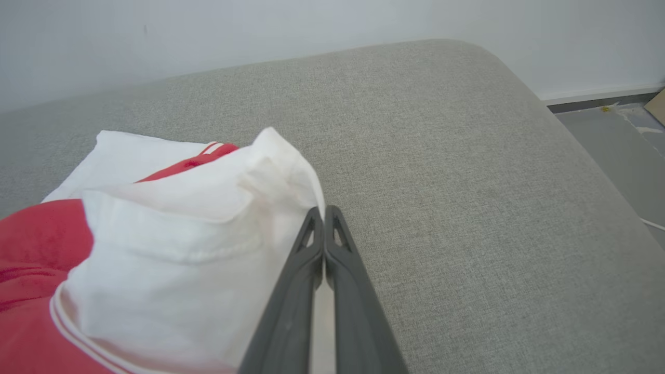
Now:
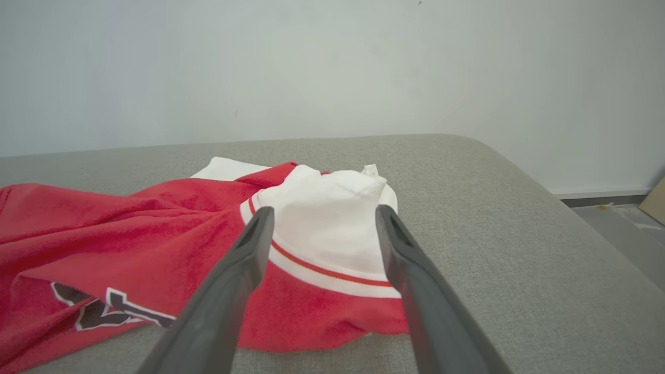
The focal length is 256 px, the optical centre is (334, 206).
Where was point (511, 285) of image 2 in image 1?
[512, 321]
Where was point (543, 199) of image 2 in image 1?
[564, 156]
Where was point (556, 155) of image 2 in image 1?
[573, 51]
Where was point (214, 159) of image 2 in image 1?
[101, 135]
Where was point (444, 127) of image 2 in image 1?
[438, 21]
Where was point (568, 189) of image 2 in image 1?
[574, 91]
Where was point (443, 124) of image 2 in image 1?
[437, 17]
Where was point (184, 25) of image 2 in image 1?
out of view
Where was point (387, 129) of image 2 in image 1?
[360, 31]
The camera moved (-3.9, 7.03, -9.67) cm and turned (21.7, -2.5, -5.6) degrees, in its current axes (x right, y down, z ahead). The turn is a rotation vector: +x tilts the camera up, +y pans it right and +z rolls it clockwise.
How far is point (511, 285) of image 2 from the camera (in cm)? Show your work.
Match in image 1: (512, 321)
Lens distortion: small
Without the rotation = (512, 321) rotated by (-21.7, 2.5, 5.6) degrees = (572, 507)
Disparity in y = 507 - 285 = 222 px
Pixels from centre = 507 - 206 = 301 px
Depth = (focal length · move down - pixels from centre · move ahead) / disparity = (256 · 7.03 - 301 · (-9.67)) / 222 = (1799.68 - (-2910.67)) / 222 = 4710.35 / 222 = 21.2 cm
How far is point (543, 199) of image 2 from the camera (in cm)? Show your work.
Match in image 1: (564, 156)
Lens distortion: small
Without the rotation = (564, 156) rotated by (-21.7, 2.5, 5.6) degrees = (588, 279)
Disparity in y = 279 - 199 = 80 px
Pixels from centre = 279 - 206 = 73 px
Depth = (focal length · move down - pixels from centre · move ahead) / disparity = (256 · 7.03 - 73 · (-9.67)) / 80 = (1799.68 - (-705.91)) / 80 = 2505.59 / 80 = 31.3 cm
